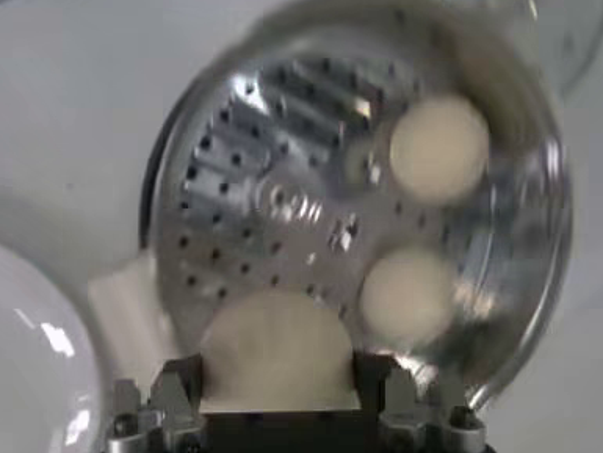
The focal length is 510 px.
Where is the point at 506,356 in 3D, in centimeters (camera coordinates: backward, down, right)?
(-37.7, 9.4, 14.8)

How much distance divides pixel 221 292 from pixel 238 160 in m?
0.096

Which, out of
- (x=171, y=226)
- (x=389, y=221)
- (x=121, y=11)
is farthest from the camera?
(x=121, y=11)

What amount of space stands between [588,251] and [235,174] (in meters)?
0.511

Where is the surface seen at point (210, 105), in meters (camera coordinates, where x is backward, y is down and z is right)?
(-0.350, -0.082, -0.062)

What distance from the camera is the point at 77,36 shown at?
454 mm

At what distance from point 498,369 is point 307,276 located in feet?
0.503

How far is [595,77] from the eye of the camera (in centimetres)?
65.8

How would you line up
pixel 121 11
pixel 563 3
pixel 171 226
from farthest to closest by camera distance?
pixel 563 3
pixel 121 11
pixel 171 226

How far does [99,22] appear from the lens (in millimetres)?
459

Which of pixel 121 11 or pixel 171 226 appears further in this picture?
pixel 121 11

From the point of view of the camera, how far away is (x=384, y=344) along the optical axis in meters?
0.399

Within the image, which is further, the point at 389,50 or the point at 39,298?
the point at 39,298

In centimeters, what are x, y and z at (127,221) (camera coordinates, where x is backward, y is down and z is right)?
(-47.8, -0.4, -16.6)

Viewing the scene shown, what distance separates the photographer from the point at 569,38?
638mm

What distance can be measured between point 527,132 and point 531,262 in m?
0.097

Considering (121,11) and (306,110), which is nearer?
(306,110)

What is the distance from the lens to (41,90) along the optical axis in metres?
0.446

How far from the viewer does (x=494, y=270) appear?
0.422 meters

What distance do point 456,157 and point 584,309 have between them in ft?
1.331

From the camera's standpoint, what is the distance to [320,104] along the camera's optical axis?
1.259ft

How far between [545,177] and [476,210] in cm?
6.1

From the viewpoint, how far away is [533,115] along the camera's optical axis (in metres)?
0.369
